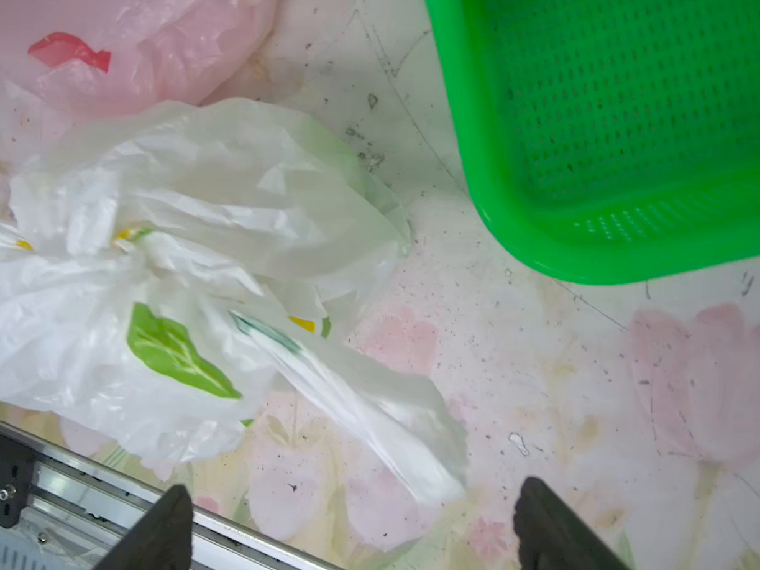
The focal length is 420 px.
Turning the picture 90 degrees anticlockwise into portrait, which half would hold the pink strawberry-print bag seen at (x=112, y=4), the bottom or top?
Bottom
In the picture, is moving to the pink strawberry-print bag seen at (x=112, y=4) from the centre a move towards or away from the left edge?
Towards
